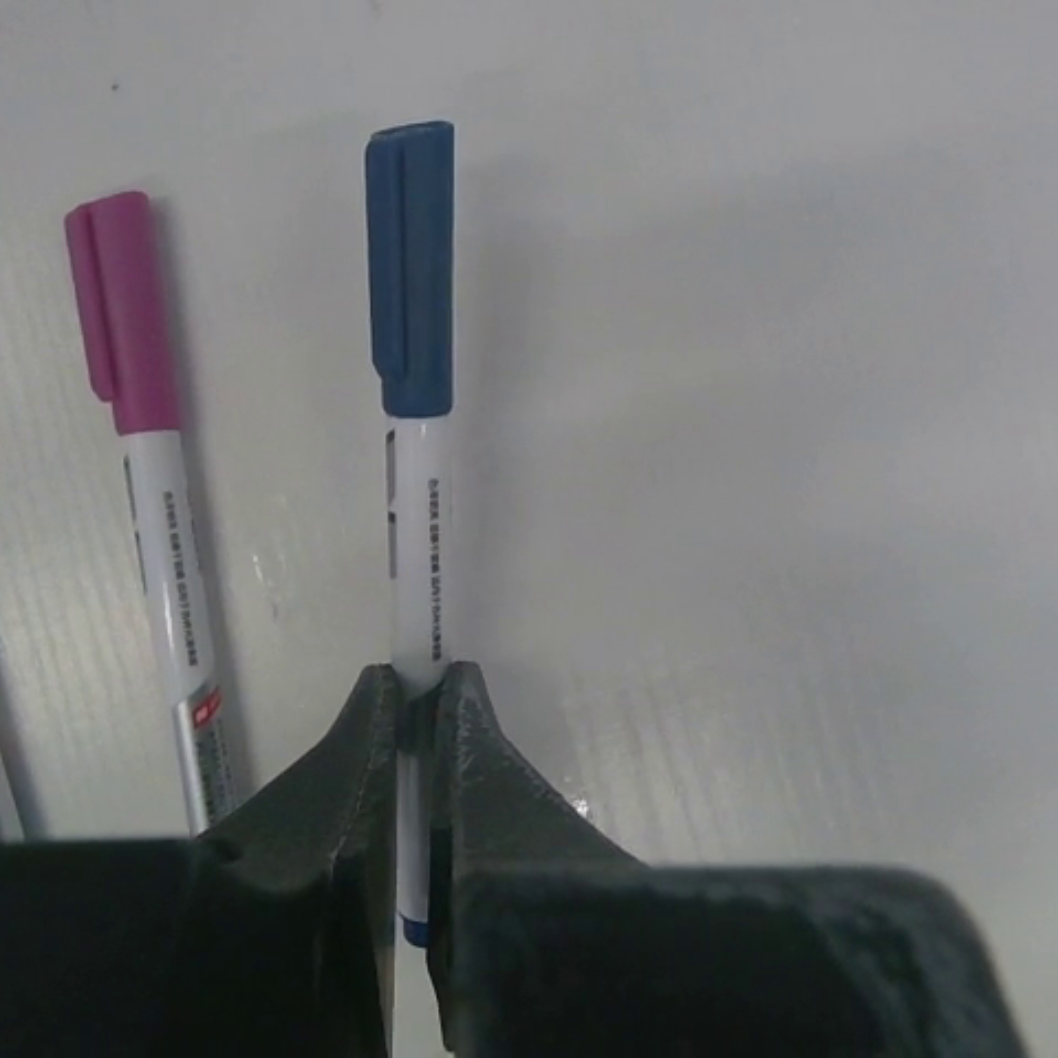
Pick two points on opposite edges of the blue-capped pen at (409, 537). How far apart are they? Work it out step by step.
Real size ~ 13.4 cm
Edges: (409, 126), (409, 942)
Apparent size = 942 - 126 = 816 px
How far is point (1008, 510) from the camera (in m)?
0.170
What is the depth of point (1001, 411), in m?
0.168
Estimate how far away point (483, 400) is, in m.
0.159
